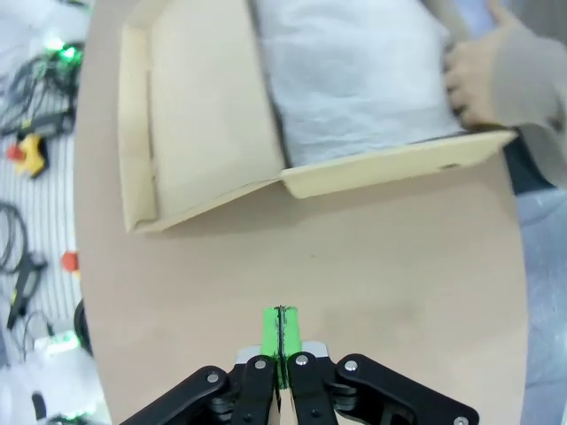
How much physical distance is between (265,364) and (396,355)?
287 mm

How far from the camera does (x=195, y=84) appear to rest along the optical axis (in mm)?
324

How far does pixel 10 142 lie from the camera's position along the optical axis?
0.62 metres

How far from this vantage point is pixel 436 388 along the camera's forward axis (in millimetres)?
316

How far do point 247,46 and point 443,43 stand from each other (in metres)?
0.20

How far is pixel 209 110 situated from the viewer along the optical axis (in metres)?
0.30

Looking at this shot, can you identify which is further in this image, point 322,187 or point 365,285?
point 365,285

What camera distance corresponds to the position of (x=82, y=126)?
1.435 feet

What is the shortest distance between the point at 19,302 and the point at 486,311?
0.90 meters

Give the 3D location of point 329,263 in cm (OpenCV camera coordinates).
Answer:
(5.2, 4.9, 35.4)

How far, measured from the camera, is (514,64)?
7.24 inches

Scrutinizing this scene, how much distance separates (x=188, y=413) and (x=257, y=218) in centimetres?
29.6

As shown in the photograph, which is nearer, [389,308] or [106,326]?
[389,308]

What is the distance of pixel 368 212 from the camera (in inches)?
13.86

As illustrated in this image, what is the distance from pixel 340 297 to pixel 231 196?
169 mm

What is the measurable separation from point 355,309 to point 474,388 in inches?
7.44

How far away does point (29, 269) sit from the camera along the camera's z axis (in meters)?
0.55

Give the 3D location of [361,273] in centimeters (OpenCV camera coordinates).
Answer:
(8.7, 6.0, 34.7)

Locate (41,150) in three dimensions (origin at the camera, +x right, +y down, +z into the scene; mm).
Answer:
(-568, -160, 603)

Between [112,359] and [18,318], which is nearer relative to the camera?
[112,359]

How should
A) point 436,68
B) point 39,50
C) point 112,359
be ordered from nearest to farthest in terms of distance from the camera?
point 436,68, point 112,359, point 39,50

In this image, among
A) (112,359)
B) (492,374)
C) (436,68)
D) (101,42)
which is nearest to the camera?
(436,68)

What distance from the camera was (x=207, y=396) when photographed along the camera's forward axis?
0.09 metres
